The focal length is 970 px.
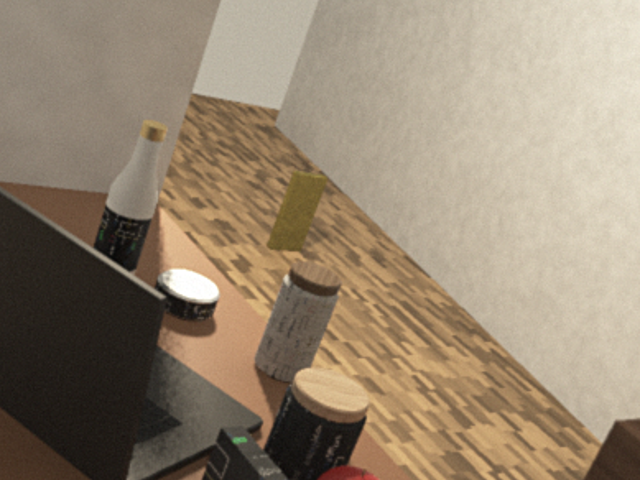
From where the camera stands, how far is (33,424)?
937mm

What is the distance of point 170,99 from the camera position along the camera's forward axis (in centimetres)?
156.1

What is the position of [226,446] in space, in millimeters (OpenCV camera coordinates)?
(-91, 199, 937)

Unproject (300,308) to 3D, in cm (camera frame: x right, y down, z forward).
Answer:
(-2.4, 8.2, 116.8)

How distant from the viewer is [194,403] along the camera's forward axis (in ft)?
3.515

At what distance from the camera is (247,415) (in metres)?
1.087

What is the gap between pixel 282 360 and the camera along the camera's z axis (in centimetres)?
119.2

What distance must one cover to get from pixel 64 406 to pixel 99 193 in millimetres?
716

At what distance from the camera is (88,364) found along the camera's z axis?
86.7cm

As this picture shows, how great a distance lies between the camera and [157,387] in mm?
1075

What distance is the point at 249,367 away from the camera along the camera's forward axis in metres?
1.215

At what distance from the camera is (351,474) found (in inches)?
36.79

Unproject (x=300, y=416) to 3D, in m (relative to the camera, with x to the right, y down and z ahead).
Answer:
(-0.020, 0.177, 0.973)
